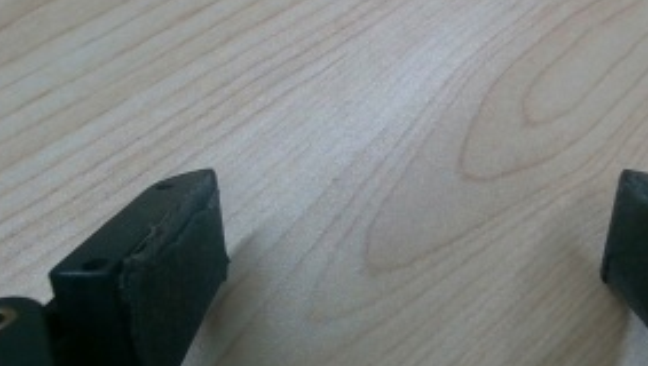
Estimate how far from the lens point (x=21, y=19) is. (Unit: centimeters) 14.3
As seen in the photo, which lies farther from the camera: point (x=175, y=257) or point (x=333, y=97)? point (x=333, y=97)
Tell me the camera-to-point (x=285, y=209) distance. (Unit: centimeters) 11.0
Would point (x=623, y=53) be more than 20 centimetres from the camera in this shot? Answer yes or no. No.
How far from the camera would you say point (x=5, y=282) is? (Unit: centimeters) 10.8
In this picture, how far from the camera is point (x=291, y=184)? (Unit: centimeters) 11.3
